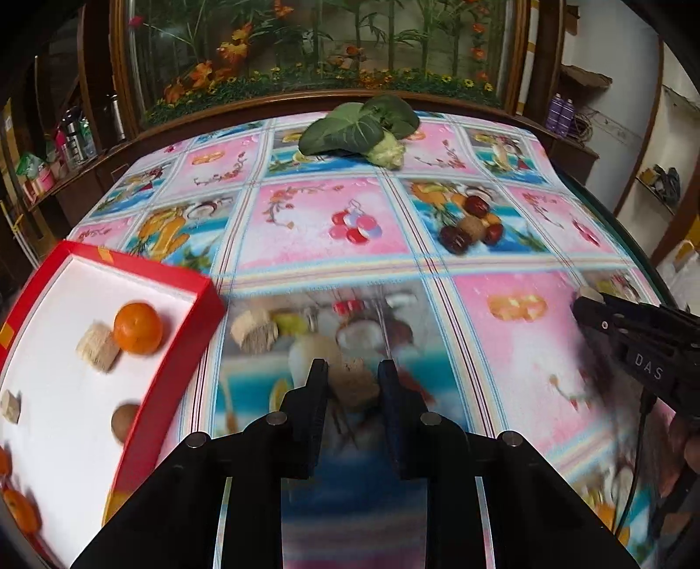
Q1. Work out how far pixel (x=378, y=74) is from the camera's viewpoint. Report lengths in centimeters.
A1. 89.9 cm

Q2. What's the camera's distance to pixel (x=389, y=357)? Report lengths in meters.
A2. 0.146 m

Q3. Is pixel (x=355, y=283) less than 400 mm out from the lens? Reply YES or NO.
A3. YES

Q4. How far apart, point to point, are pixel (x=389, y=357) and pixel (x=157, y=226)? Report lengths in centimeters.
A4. 27.4 cm

